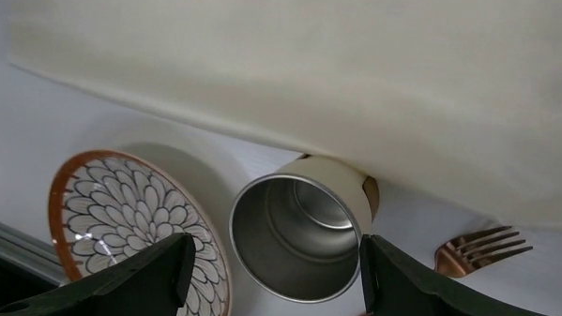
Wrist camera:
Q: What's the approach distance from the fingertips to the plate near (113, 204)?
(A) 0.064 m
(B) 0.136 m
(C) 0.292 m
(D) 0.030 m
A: B
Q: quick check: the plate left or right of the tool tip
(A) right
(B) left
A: B
